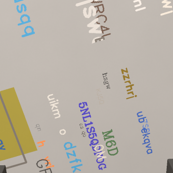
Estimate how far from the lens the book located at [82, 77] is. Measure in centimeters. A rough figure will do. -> Somewhere near 16 cm.
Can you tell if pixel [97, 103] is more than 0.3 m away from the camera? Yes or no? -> No.
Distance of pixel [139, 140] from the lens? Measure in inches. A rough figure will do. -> Maybe 7 in.
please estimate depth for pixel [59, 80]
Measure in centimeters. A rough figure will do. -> Pixel [59, 80] sits about 16 cm away.
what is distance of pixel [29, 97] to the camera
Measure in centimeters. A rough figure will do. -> Approximately 16 cm.
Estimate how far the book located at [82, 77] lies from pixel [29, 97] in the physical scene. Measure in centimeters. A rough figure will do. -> Just about 3 cm.
